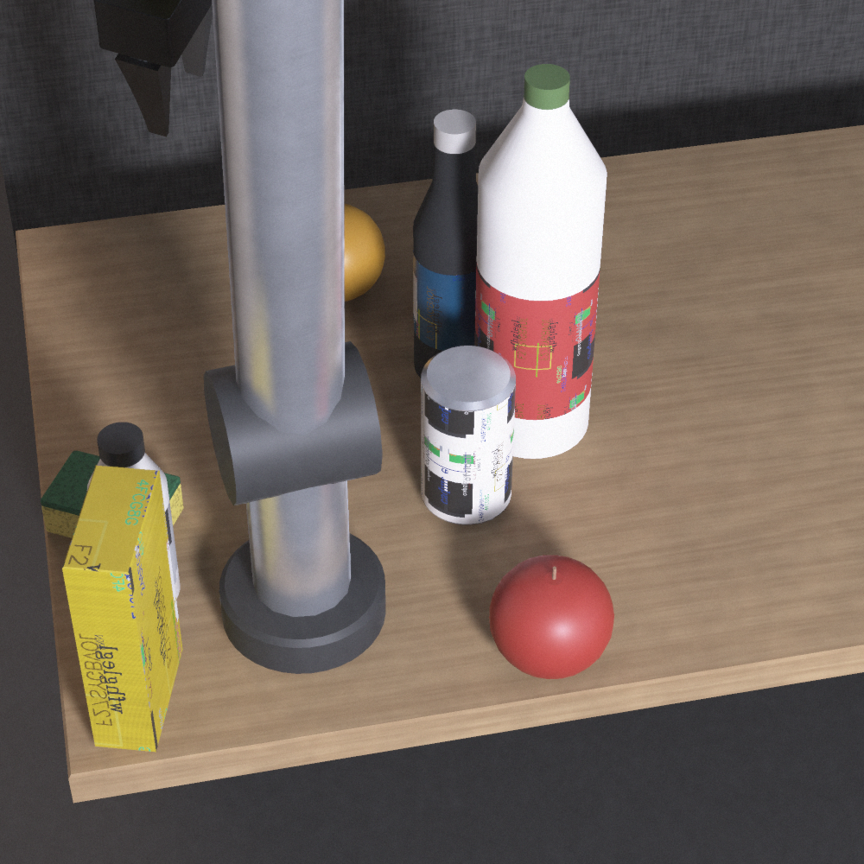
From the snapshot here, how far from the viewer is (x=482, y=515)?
1478 mm

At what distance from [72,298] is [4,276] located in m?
1.127

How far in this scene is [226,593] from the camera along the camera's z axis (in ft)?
4.573

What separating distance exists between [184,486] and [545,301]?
12.01 inches

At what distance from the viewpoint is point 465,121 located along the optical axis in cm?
145.2

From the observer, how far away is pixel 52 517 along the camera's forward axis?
1467 millimetres

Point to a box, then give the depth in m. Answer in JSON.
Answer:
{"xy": [124, 606], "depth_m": 1.241}

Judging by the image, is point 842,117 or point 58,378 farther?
point 842,117

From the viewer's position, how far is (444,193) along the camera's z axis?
1478mm

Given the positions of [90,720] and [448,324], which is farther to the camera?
[448,324]

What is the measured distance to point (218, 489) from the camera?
151.3 centimetres

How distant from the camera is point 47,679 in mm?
2259

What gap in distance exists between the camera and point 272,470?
1.262m

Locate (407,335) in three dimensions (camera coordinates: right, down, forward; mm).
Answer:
(-20, -77, 1636)

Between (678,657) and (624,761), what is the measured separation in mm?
807

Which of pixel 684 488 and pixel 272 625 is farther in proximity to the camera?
pixel 684 488

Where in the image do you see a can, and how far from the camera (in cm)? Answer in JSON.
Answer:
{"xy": [467, 434], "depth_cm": 141.9}

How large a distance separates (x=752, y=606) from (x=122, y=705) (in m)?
0.441

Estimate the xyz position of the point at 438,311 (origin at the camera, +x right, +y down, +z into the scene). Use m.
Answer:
(0.005, -0.090, 1.538)
